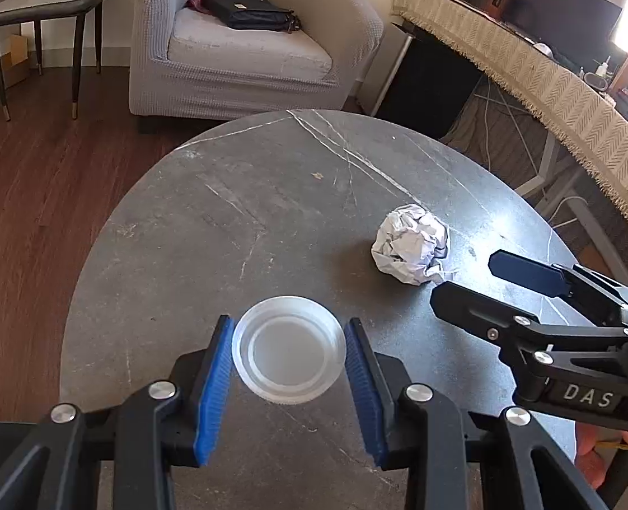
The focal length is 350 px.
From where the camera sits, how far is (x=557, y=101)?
70.8 cm

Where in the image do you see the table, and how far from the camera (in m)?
(236,203), 0.201 m

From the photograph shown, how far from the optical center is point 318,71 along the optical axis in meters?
0.914

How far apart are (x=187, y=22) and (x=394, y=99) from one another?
98.0cm

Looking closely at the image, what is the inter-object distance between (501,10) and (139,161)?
1.731 metres

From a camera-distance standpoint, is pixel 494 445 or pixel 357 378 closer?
pixel 494 445

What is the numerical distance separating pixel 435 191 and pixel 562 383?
229 mm

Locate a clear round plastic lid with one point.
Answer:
[289, 350]

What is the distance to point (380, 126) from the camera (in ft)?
1.104

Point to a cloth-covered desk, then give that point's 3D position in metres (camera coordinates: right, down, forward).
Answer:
[544,63], at (0.688, -0.540, 0.719)

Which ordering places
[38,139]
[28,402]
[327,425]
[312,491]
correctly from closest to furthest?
1. [312,491]
2. [327,425]
3. [28,402]
4. [38,139]

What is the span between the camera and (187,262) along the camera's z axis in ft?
0.540

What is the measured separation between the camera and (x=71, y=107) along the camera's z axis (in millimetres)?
940

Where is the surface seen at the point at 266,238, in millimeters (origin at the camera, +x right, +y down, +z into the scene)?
(-27, -9, 192)

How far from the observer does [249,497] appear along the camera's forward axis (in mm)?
109

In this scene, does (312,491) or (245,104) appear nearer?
(312,491)

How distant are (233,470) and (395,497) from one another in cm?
7.4

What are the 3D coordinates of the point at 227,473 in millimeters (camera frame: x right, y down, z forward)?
(-32, 86, 112)

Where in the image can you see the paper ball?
(409, 248)

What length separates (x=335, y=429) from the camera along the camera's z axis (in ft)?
0.456

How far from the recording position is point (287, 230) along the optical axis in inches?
7.94
